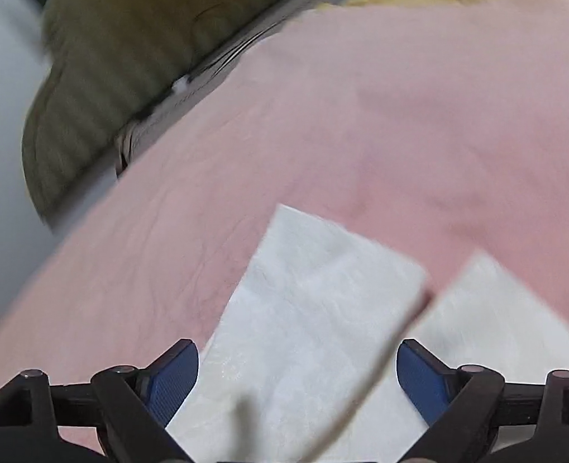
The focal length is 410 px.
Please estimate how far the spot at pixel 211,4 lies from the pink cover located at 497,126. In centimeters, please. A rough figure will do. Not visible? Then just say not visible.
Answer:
130 cm
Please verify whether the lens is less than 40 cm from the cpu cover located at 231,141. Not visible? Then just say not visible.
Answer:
not visible
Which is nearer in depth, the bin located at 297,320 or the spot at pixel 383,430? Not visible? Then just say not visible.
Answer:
not visible
